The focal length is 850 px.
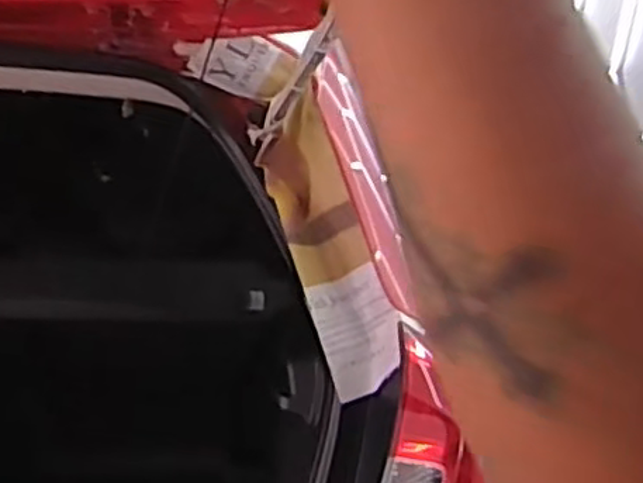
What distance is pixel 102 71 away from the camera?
3.505 ft

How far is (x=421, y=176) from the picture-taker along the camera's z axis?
0.723 ft

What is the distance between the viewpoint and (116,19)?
1025 mm

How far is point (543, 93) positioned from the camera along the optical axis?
0.209 metres

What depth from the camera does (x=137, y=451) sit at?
179.8cm

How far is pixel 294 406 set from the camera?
1.049 m

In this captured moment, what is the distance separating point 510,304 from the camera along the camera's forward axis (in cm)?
23.0

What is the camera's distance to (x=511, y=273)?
0.733ft

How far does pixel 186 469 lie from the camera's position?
71.24 inches
